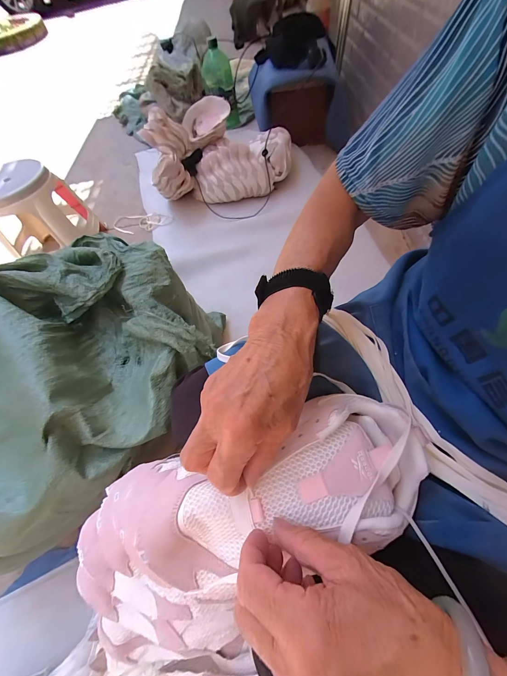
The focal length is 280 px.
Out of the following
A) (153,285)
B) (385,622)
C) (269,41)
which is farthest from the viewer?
(269,41)

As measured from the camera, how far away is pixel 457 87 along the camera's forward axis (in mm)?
185

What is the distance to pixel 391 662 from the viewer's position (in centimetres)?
11.8

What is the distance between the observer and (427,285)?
0.280m

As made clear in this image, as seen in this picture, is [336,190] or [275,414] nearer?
[275,414]

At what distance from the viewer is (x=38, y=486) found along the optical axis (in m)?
0.341

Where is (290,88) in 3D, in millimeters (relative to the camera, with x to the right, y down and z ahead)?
(160, -1076, 1191)

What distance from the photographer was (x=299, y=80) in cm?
116.8

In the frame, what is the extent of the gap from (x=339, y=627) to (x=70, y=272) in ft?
1.938

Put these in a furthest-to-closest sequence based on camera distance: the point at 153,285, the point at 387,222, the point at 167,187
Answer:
the point at 167,187 > the point at 153,285 > the point at 387,222

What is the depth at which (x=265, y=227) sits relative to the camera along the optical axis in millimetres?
1115

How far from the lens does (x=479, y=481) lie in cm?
24.7

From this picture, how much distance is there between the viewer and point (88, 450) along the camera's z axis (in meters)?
0.376

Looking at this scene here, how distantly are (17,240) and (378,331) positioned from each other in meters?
1.556

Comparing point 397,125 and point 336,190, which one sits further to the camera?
point 336,190

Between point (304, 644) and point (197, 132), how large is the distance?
5.197 feet

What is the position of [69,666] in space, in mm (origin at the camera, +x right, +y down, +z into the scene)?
(-275, 492, 413)

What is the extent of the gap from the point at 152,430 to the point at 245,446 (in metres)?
0.275

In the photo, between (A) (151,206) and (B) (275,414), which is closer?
(B) (275,414)

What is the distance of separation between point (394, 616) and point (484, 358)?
21.0 centimetres

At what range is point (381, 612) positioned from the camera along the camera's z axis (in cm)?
13.0

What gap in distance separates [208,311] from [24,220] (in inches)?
36.26

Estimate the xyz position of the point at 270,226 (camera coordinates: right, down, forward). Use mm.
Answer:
(68, -448, 1115)
